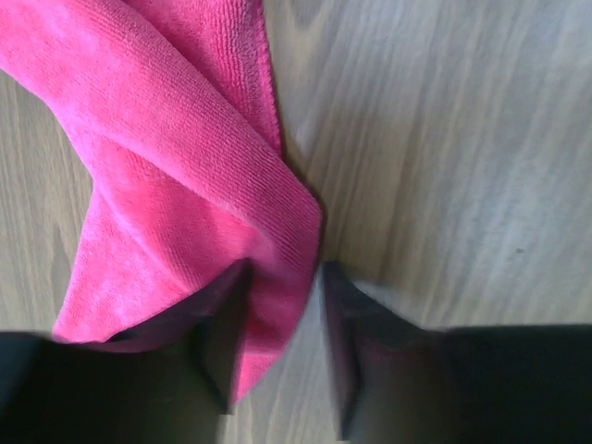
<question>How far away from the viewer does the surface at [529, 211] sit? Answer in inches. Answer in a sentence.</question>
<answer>Looking through the camera, the surface at [529, 211] is about 4.8 in away.</answer>
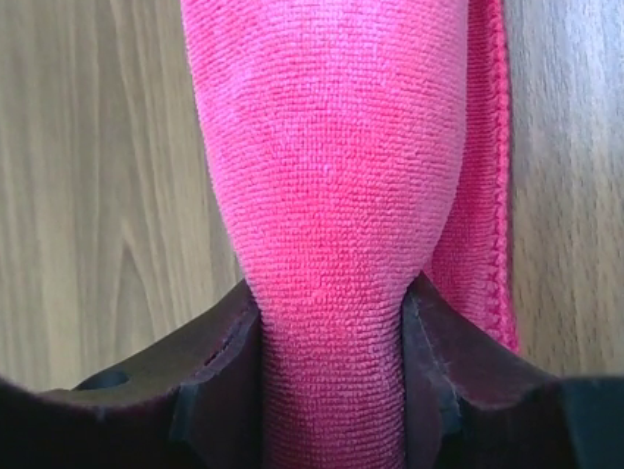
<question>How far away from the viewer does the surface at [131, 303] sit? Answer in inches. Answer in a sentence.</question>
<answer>Looking through the camera, the surface at [131, 303] is about 8.4 in away.</answer>
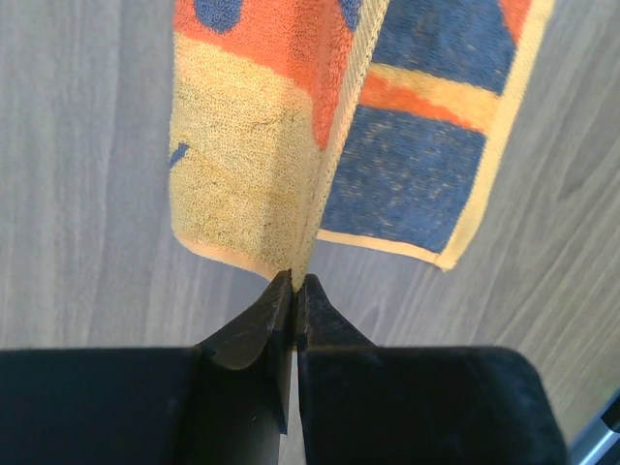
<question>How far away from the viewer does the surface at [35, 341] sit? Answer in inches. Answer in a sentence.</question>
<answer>Looking through the camera, the surface at [35, 341] is about 8.5 in away.</answer>
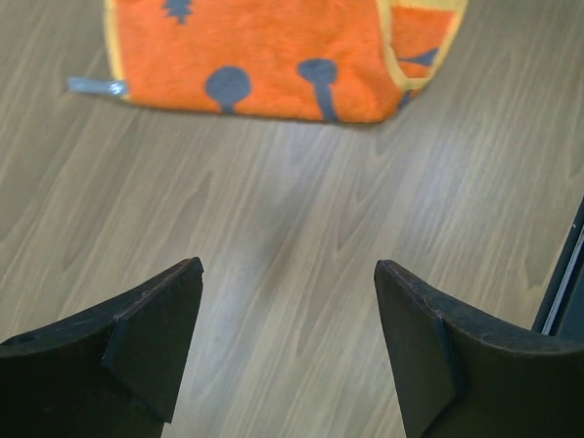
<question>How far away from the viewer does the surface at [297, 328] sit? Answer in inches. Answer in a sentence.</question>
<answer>Looking through the camera, the surface at [297, 328] is about 12.9 in away.</answer>
